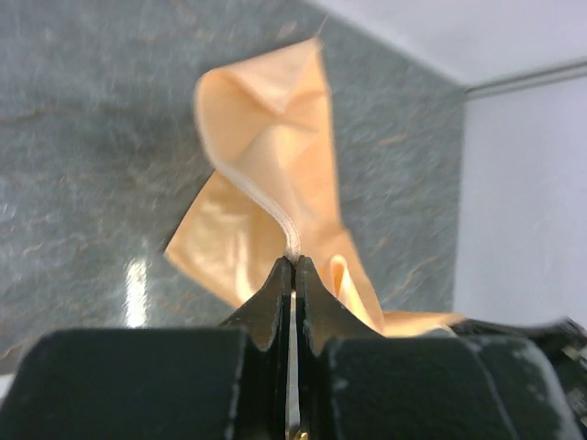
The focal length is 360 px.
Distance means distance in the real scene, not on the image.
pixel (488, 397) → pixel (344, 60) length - 22.6 in
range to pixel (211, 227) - 16.0 in
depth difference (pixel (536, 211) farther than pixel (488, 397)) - 26.9 in
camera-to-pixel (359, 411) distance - 1.2 in
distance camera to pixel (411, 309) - 27.1 in
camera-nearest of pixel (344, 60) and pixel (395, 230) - Pixel (344, 60)
